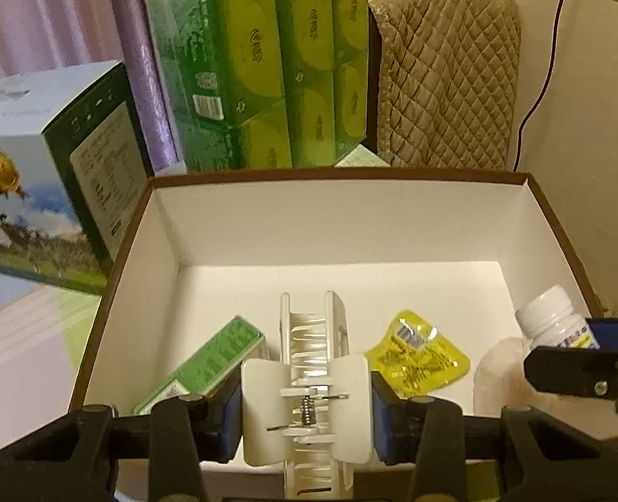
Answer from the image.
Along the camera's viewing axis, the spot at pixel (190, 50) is 34 centimeters out.
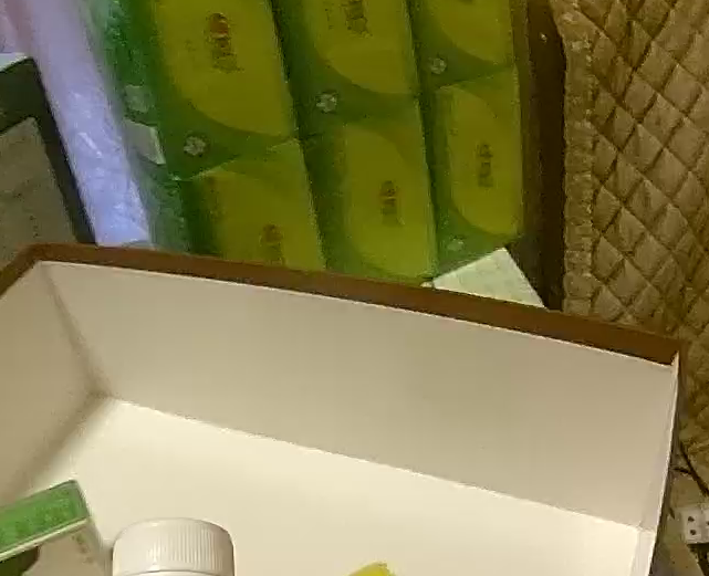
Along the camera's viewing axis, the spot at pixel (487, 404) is 37 centimeters out.
